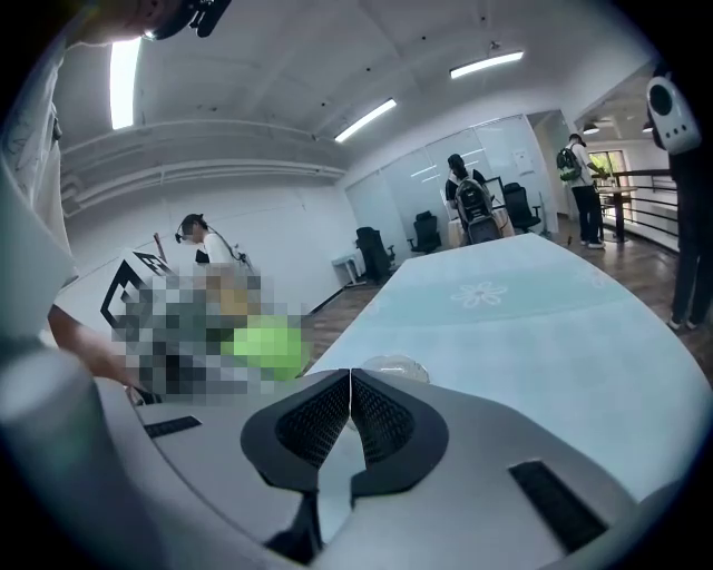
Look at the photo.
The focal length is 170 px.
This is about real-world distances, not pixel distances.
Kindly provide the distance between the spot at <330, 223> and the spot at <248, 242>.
About 6.1 ft
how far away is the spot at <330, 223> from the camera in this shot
About 12.0 ft
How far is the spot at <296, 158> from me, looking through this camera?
About 9.4 ft
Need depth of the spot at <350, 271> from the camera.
About 11.8 ft
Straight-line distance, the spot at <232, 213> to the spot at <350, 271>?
About 8.0 ft
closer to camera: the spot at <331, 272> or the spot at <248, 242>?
The spot at <248, 242>
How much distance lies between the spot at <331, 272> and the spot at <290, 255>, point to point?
About 3.1 ft
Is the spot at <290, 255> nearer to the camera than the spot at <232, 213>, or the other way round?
The spot at <232, 213>
